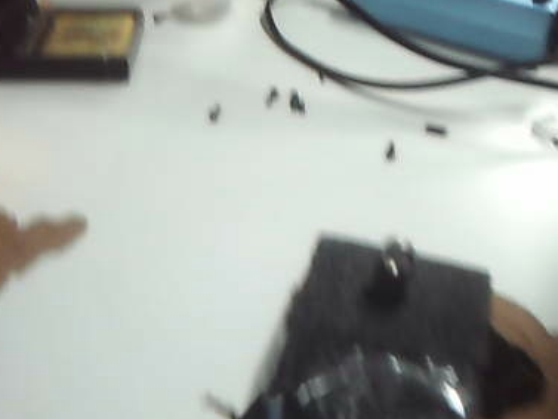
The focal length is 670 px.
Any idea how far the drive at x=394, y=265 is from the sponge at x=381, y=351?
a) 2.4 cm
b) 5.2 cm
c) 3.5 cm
c
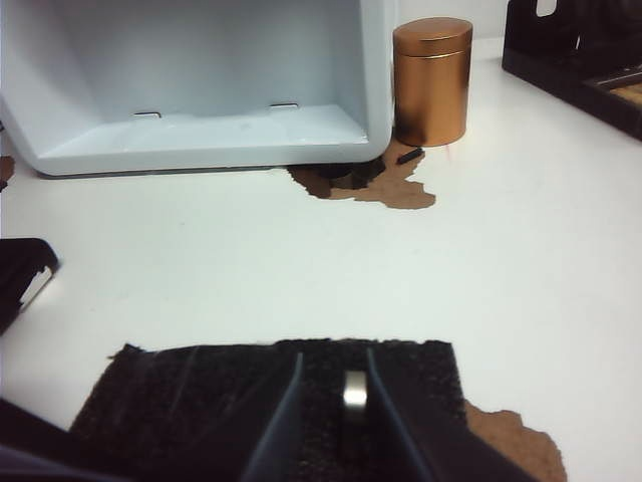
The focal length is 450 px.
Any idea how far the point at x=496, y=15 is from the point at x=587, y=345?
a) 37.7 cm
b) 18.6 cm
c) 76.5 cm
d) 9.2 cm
a
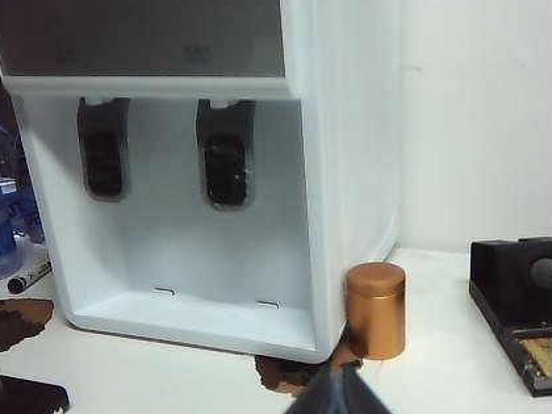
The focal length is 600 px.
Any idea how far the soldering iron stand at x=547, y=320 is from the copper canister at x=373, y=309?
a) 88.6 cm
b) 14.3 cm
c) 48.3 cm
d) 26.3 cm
b
